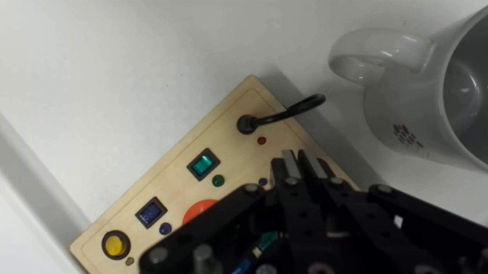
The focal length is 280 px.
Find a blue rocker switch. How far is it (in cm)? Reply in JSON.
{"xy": [151, 212], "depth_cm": 20.7}
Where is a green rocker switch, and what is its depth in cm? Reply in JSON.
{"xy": [203, 164], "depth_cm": 19.8}
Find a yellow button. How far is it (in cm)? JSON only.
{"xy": [115, 246], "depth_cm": 21.1}
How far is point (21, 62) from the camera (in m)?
0.242
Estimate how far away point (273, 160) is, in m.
0.169
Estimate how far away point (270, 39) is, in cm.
21.7
